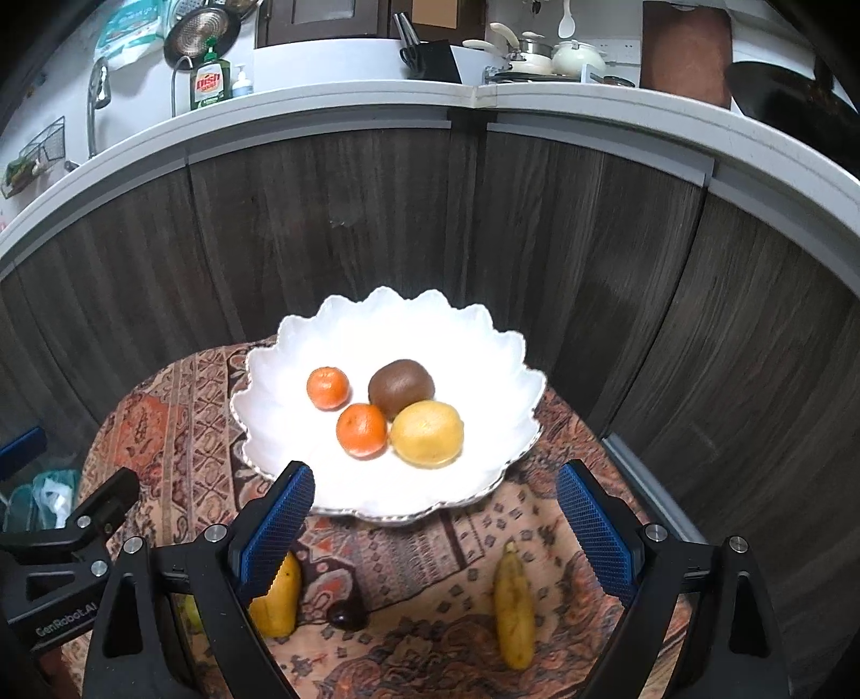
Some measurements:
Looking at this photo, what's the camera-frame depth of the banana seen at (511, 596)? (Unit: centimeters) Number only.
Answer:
18.4
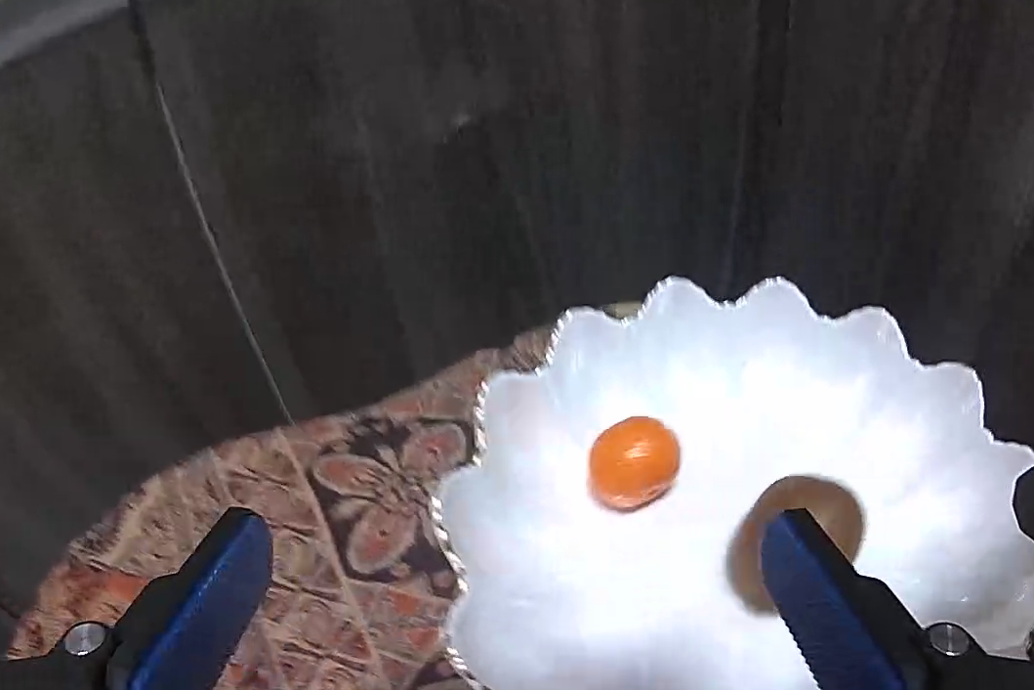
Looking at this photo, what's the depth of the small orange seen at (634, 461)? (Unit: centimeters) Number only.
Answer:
27.4
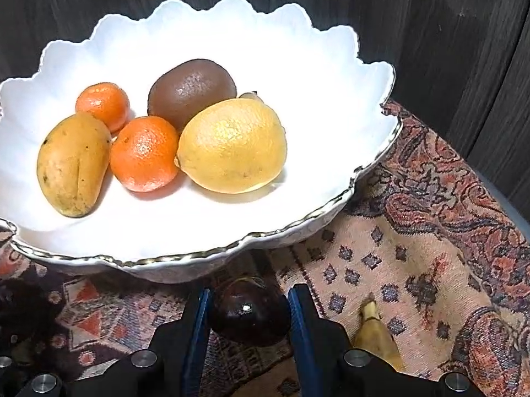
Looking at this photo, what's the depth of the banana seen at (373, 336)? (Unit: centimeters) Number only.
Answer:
13.4
